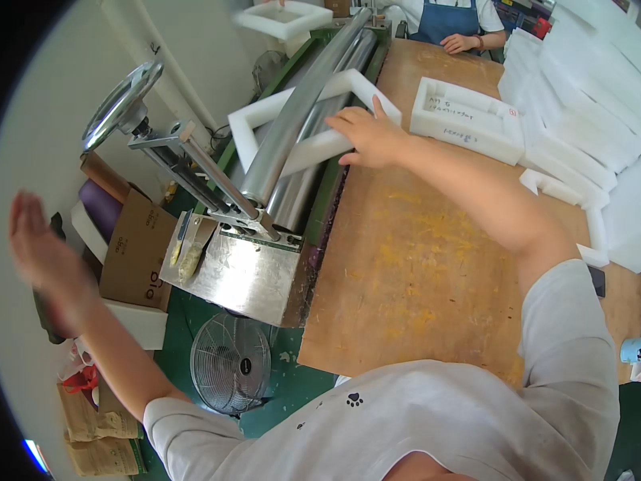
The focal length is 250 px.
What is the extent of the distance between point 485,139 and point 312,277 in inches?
20.50

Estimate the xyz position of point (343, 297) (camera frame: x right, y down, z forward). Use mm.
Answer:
(42, 107, 452)

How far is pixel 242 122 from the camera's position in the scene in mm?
443

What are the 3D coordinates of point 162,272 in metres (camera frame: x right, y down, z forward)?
(-0.329, 0.060, 0.430)

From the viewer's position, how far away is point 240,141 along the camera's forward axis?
42.5cm

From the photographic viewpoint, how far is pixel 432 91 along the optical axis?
0.556 meters

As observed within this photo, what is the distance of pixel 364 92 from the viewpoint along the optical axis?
0.455 m

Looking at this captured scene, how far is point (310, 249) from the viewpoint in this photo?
1.429ft

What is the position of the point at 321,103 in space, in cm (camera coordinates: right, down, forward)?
(-0.8, -31.7, 50.9)

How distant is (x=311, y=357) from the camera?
1.382 ft

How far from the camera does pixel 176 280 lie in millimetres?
419

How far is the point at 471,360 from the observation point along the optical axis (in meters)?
0.359

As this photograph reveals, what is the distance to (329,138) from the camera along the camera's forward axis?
0.420 meters

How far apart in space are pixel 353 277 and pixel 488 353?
314 millimetres
